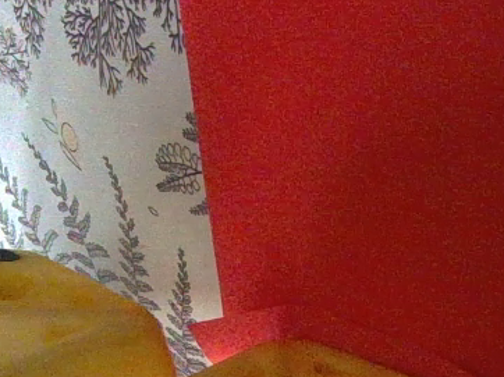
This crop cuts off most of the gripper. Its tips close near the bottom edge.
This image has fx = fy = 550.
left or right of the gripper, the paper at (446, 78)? Right.
